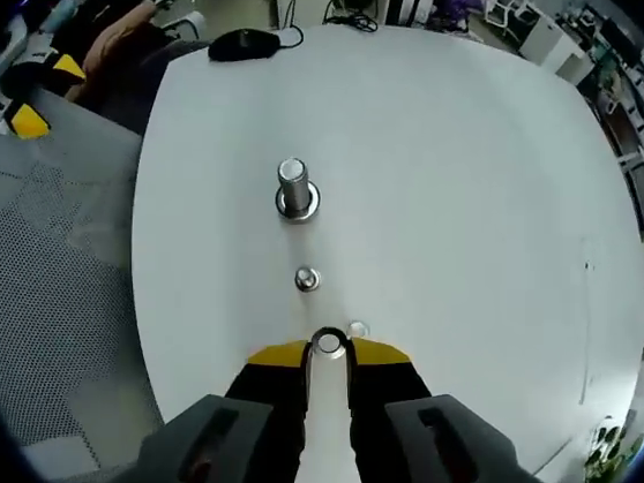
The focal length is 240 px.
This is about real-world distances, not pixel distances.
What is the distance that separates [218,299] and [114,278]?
14.7cm

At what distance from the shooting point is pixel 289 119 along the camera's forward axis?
240mm

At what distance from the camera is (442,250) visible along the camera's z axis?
212 mm

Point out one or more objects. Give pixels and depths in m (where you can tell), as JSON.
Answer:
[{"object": "washer", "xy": [329, 344]}, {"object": "white tabletop", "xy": [488, 188], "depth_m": 0.229}, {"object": "slim stud", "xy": [306, 279], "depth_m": 0.201}, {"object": "thicker stud", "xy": [294, 188], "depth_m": 0.158}]

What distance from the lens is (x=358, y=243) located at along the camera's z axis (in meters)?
0.212

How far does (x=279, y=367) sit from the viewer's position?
81 mm

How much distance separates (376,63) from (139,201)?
0.356 m

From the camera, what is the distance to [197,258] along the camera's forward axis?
205mm

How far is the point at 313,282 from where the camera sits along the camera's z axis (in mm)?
201

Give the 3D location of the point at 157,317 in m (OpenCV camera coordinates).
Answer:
(-0.161, 0.077, 0.191)

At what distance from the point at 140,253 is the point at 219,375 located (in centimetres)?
14.9

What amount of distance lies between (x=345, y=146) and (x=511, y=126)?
0.921ft

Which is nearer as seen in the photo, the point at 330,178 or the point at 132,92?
the point at 330,178

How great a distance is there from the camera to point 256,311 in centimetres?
19.7

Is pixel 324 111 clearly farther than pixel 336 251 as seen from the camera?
Yes

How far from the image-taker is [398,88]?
10.11 inches

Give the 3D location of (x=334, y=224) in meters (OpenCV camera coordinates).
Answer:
(0.011, -0.015, 0.215)
